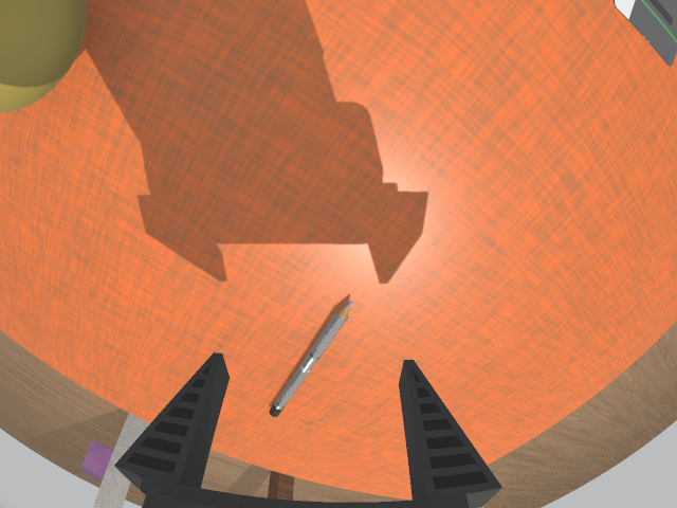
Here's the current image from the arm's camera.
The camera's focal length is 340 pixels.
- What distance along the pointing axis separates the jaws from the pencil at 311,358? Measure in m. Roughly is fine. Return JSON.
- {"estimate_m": 0.04}
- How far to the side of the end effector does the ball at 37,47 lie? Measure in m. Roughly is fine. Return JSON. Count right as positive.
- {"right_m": -0.09}
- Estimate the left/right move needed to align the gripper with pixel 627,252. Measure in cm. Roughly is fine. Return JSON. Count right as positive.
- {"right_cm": 19}
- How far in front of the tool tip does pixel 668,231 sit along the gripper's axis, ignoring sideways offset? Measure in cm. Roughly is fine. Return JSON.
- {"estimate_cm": 5}
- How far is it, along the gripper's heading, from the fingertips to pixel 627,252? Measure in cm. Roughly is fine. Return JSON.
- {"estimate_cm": 5}
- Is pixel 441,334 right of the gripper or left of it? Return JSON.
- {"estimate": "right"}
